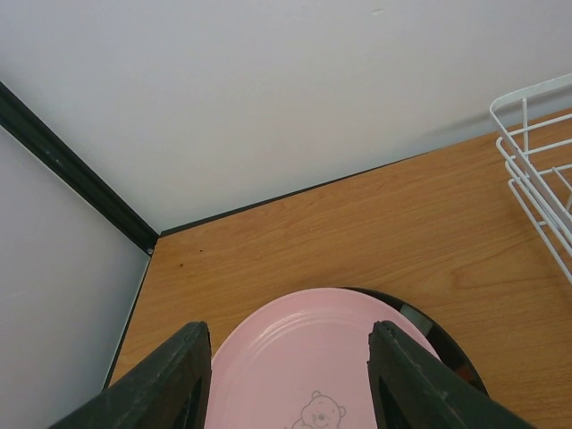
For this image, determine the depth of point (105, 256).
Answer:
562 mm
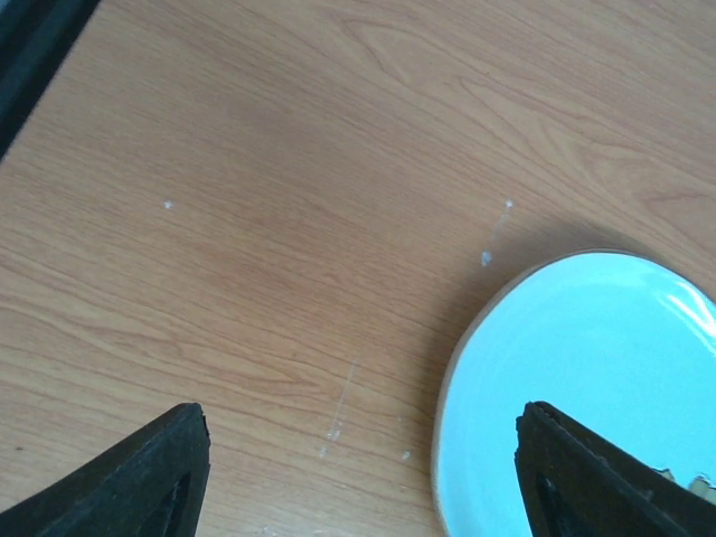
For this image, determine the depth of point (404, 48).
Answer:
237 mm
